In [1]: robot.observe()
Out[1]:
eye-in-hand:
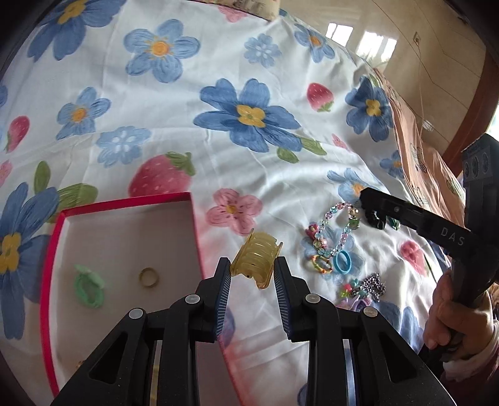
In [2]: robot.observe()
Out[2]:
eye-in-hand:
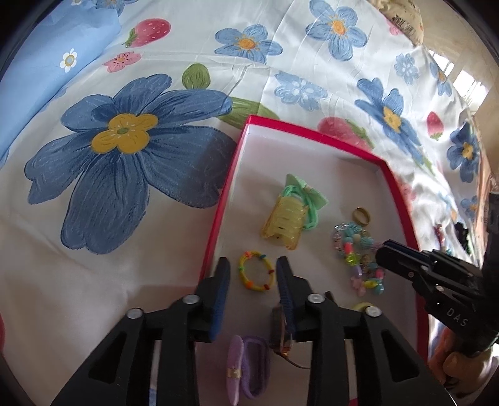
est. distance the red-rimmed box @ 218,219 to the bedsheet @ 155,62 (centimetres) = 34
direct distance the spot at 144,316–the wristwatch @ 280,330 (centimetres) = 8
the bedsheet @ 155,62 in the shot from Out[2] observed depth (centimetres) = 24
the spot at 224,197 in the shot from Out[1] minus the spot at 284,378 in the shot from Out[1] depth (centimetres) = 15
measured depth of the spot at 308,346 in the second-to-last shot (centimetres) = 17
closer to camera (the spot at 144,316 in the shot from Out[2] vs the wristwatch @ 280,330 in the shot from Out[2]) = spot at 144,316 in the shot from Out[2]
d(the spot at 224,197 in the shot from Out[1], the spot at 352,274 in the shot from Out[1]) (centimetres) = 22
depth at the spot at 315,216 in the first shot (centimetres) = 31
